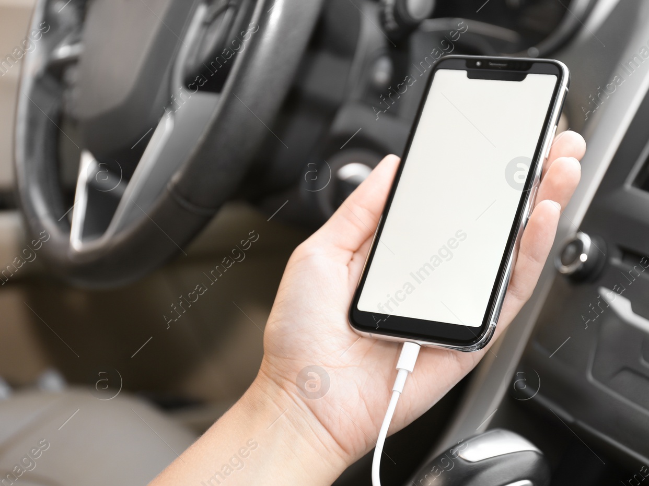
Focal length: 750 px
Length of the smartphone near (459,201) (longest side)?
5.9 in.
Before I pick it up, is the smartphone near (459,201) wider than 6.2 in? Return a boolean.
False
